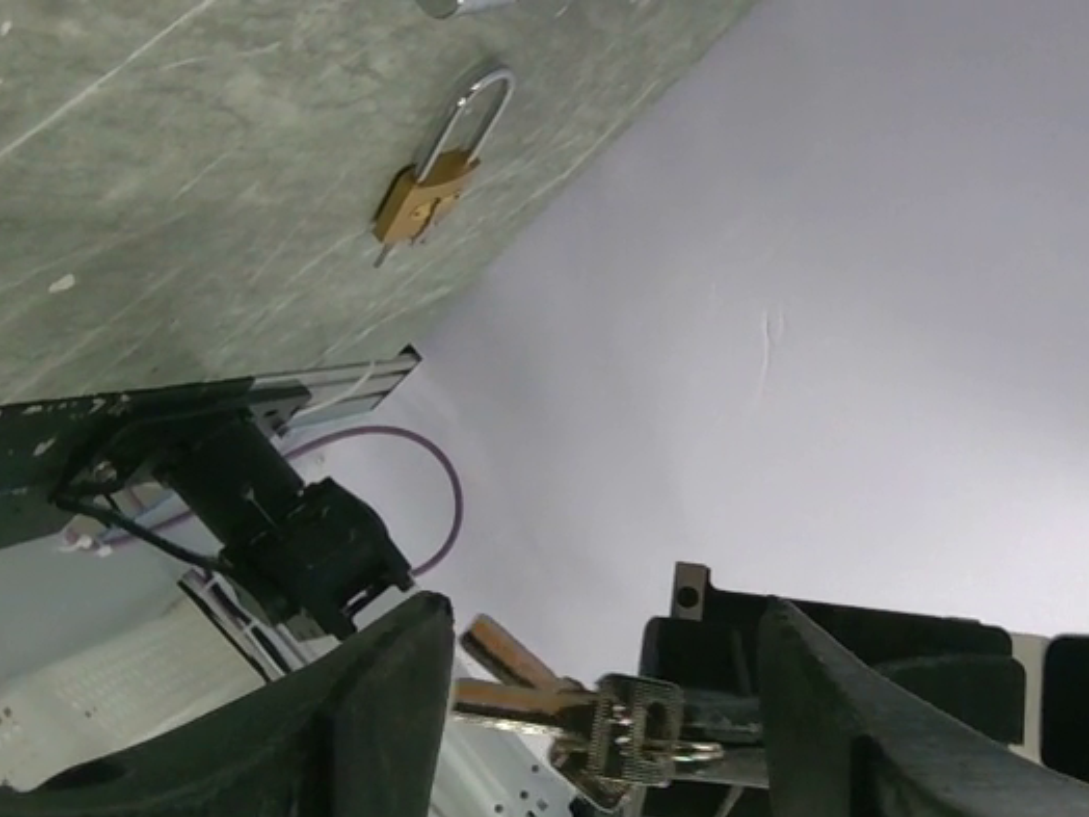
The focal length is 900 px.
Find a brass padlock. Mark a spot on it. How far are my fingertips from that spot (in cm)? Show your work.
Where the fingertips would meet: pixel (603, 610), depth ~ 14.9 cm
Brass padlock: pixel (425, 192), depth ~ 47.1 cm
Forward = object depth - fingertip depth = 47.1 - 14.9 = 32.2 cm
Right of the fingertips ~ -10.7 cm
Down from the fingertips ~ -18.2 cm
Total distance = sqrt(forward**2 + right**2 + down**2) = sqrt(32.2**2 + (-10.7)**2 + (-18.2)**2) = 38.5 cm
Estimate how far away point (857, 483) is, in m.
0.79
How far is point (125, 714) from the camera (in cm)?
78.2
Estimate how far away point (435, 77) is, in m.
0.41
